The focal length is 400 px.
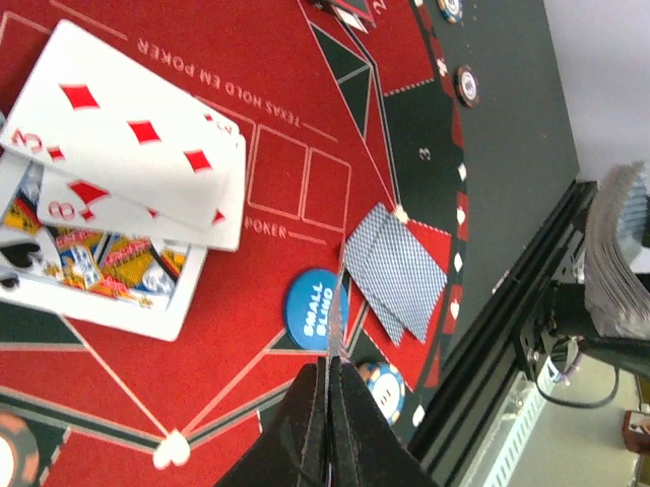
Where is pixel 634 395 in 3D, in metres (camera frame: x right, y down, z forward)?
(0.585, 0.284, 0.751)

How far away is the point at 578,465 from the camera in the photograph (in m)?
0.53

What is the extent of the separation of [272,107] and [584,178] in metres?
0.63

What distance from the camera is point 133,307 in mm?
170

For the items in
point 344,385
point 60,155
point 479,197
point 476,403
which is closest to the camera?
point 344,385

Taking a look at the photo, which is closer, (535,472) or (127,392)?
(127,392)

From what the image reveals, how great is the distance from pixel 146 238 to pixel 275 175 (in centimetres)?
8.1

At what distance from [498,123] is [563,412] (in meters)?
0.37

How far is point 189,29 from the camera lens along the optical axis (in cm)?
19.5

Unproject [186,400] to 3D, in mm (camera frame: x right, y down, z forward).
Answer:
(-66, 72, 186)

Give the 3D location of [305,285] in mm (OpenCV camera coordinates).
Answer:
(-12, 23, 232)

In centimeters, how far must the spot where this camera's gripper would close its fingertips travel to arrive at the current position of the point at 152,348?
11.3

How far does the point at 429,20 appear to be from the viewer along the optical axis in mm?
341

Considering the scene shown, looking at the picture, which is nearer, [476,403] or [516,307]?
[476,403]

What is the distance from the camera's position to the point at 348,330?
0.26 m

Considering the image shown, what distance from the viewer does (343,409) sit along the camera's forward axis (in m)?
0.07

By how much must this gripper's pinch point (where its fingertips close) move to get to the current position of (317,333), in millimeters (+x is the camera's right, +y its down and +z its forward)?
(-6, 18, 141)

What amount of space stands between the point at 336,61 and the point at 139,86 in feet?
0.44

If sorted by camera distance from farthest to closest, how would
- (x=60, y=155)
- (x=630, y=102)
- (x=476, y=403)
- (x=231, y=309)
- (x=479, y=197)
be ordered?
1. (x=630, y=102)
2. (x=479, y=197)
3. (x=476, y=403)
4. (x=231, y=309)
5. (x=60, y=155)

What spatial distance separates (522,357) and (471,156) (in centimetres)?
22.0

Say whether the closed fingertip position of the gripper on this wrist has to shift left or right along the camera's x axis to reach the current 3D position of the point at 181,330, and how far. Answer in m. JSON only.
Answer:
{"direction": "left", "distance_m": 0.069}

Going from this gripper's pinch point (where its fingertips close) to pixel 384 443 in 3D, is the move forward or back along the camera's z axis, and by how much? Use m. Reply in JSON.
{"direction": "back", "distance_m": 0.038}

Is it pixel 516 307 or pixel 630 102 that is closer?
pixel 516 307

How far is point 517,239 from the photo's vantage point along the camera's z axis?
1.452 feet

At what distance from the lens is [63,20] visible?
158 millimetres

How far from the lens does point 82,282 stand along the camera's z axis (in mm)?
158

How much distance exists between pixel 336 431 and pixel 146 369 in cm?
14.1
